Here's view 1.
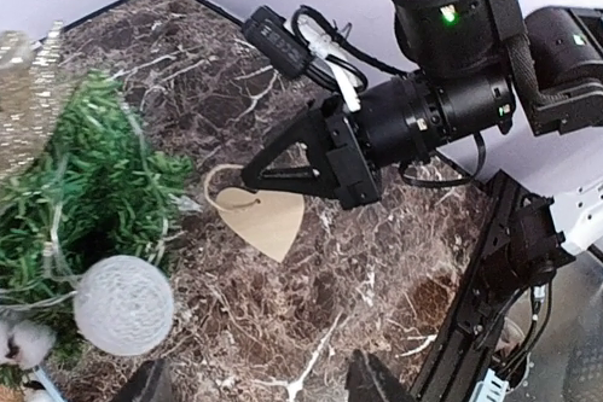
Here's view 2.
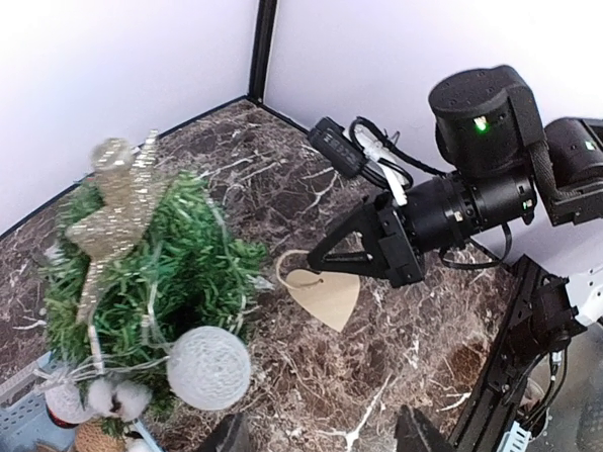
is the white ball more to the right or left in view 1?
left
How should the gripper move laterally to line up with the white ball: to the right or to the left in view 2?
left
